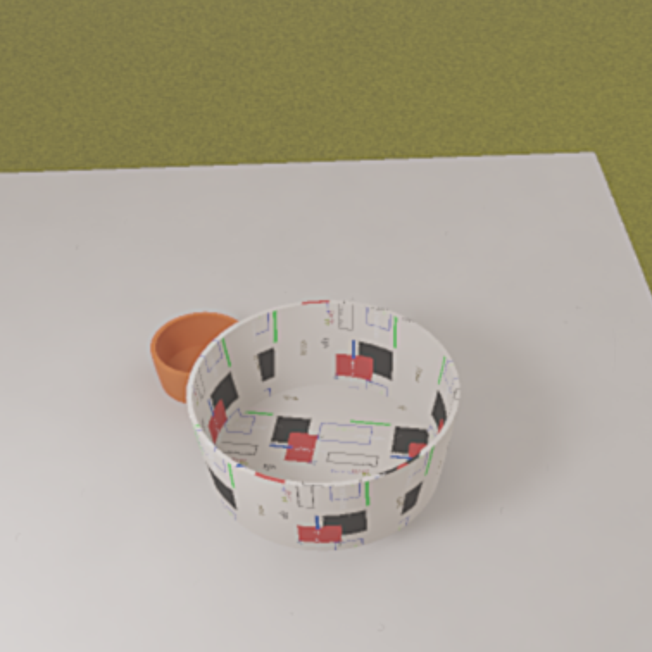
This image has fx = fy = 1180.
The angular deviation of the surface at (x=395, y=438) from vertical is 90 deg.
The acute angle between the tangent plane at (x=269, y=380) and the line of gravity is 9 deg.
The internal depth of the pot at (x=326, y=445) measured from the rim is 80 millimeters.
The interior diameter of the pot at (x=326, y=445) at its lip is 196 millimeters.
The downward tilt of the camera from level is 40 deg.
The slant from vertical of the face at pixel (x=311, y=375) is 9 deg.
